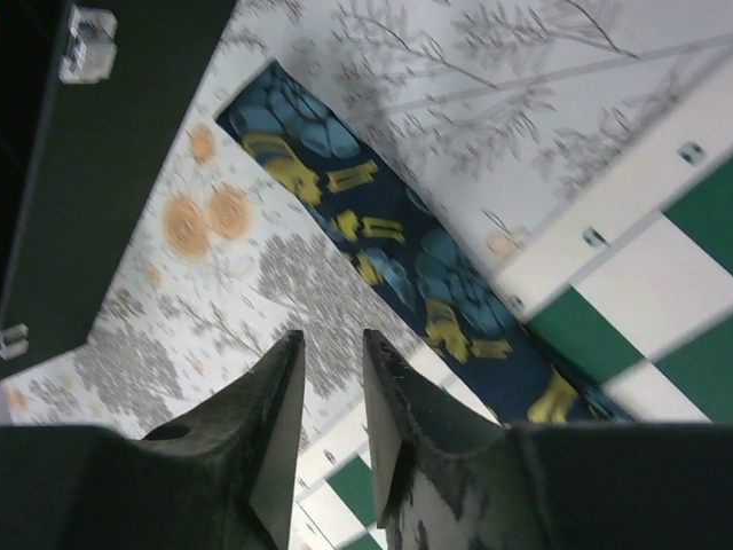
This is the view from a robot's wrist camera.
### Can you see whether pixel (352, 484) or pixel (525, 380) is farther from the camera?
Pixel (352, 484).

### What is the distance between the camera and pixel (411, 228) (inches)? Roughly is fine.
8 in.

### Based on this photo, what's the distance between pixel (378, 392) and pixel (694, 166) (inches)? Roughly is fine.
5 in.

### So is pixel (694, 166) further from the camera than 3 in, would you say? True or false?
True.

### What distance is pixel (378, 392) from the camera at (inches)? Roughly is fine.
4 in.

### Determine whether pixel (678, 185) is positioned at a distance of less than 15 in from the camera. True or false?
True.

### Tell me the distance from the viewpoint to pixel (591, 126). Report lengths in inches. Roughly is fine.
7 in.

